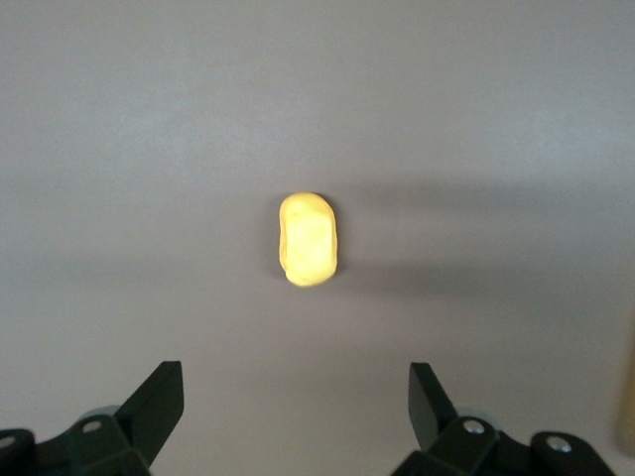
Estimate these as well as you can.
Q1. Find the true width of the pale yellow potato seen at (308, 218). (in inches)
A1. about 2.0 inches

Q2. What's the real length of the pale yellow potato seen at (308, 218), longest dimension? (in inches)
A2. about 3.4 inches

